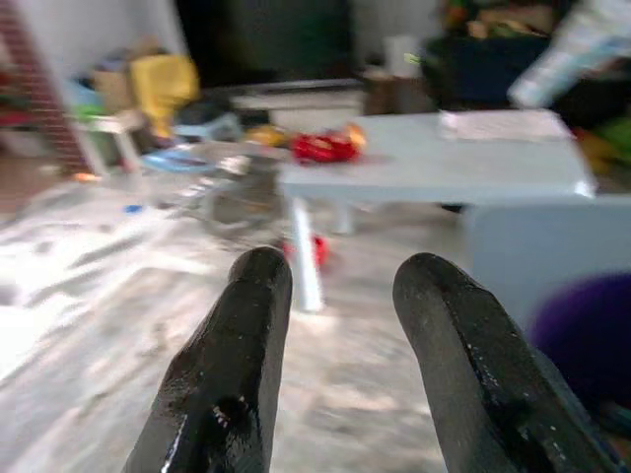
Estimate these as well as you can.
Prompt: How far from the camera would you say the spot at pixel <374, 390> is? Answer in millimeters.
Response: 986

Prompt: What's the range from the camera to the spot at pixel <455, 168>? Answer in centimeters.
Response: 94.6

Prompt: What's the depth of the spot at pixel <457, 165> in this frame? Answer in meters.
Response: 0.962

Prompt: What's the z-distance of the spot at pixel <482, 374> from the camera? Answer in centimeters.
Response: 6.0

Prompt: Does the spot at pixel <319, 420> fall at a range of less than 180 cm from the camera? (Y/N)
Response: Y

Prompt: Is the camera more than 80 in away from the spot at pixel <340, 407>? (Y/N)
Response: N

